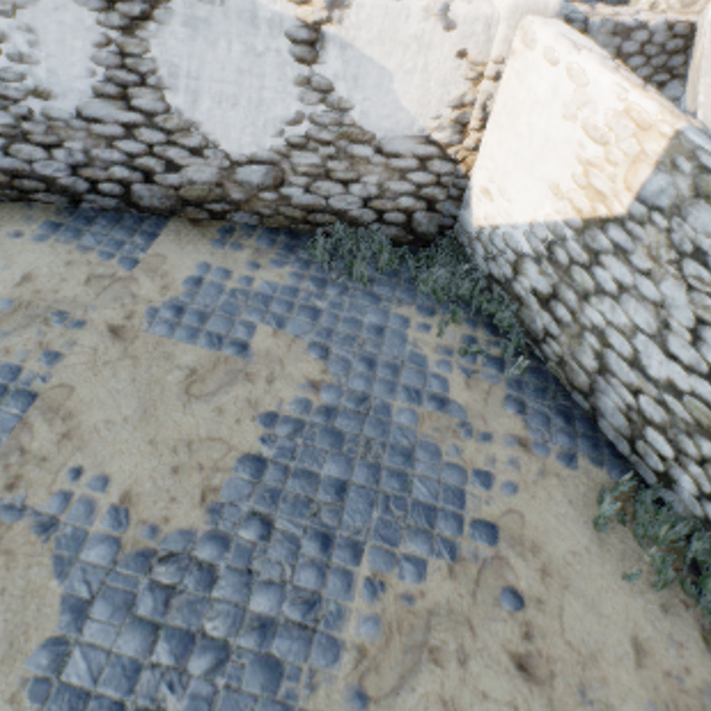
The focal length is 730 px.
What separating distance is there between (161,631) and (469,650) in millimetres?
2140

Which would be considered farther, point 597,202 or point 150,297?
point 150,297

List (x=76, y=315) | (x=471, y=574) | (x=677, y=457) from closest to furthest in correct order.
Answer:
(x=471, y=574) → (x=677, y=457) → (x=76, y=315)

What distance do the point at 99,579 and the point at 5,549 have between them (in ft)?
2.32

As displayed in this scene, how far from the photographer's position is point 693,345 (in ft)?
20.3

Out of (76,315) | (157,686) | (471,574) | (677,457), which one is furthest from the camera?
(76,315)

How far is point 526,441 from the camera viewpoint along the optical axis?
7113mm

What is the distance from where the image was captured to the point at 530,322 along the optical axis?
796 centimetres

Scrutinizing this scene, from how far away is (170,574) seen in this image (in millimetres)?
5639

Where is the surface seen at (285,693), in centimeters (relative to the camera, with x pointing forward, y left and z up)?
(525, 45, -212)

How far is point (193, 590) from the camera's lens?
559 centimetres

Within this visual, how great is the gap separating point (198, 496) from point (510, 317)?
390cm

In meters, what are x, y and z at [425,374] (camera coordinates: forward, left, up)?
(7.47, -0.70, -0.14)

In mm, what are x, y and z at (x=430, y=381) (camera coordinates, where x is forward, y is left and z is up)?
(7422, -739, -203)

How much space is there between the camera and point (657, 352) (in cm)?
654

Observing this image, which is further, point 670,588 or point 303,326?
point 303,326

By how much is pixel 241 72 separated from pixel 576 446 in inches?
197

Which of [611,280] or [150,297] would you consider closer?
[611,280]

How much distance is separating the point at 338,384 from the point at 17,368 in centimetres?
288

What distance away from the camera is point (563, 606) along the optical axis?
19.8 ft

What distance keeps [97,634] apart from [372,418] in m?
2.81

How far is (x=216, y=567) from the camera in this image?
18.8 ft

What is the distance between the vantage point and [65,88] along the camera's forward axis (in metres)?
7.26
